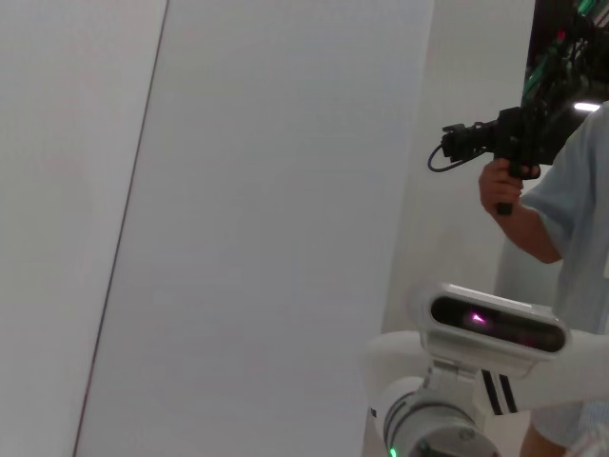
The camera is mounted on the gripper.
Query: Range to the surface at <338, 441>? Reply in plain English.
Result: The surface at <338, 441> sits 81.7 cm from the camera.
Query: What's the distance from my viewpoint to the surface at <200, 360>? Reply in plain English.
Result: The surface at <200, 360> lies at roughly 83.0 cm from the camera.
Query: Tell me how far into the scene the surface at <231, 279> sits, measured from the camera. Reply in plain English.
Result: From the lens, the surface at <231, 279> is about 83.7 cm away.
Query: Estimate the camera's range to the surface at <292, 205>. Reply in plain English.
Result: The distance between the lens and the surface at <292, 205> is 84.1 cm.
